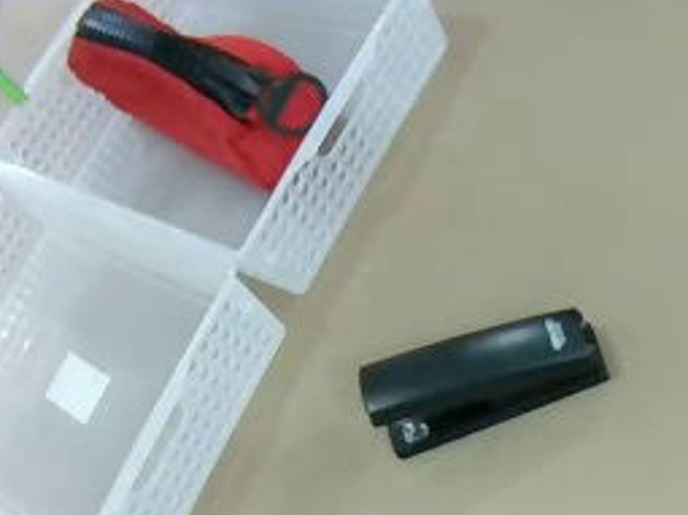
What's the biggest dimension of the stapler at pixel (484,381)? A rough figure will do. 11 cm
